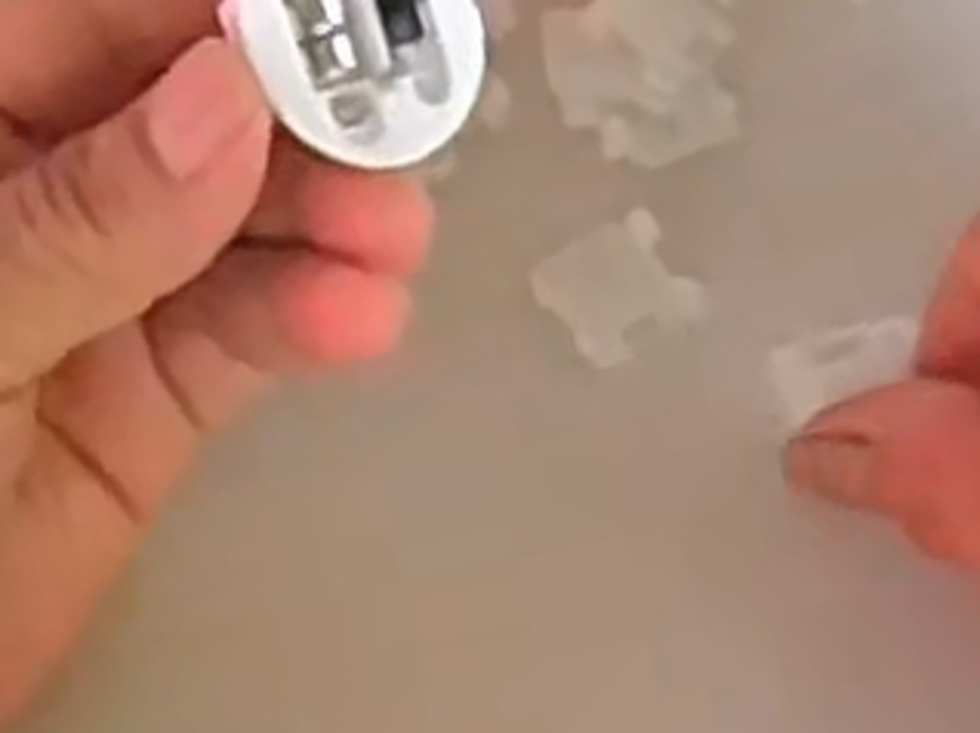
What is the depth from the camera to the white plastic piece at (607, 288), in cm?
32.1
